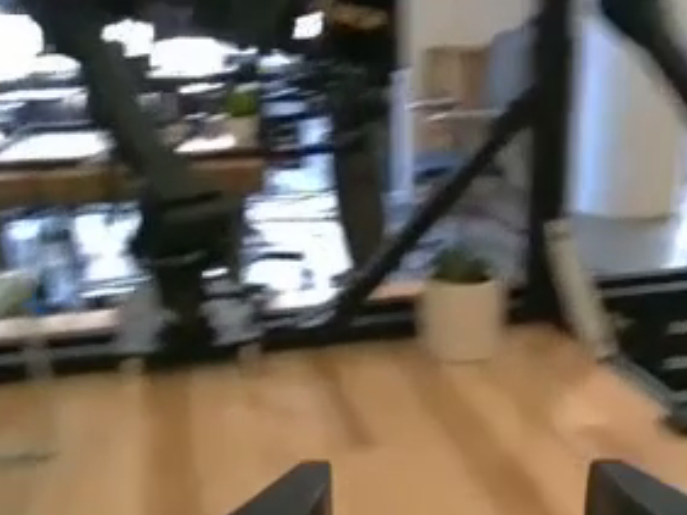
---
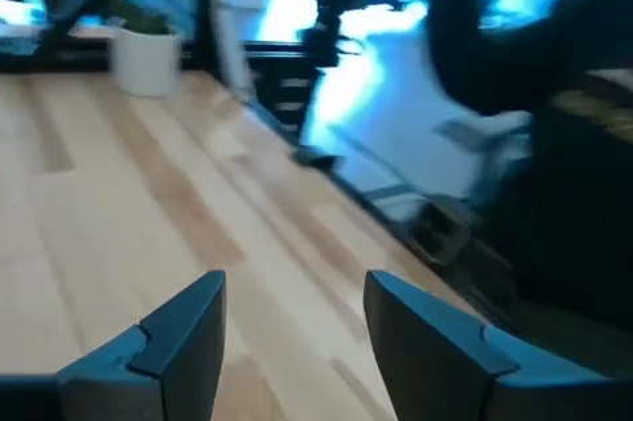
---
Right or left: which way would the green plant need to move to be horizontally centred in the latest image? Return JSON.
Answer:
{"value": "right"}
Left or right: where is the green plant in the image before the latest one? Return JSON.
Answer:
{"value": "right"}
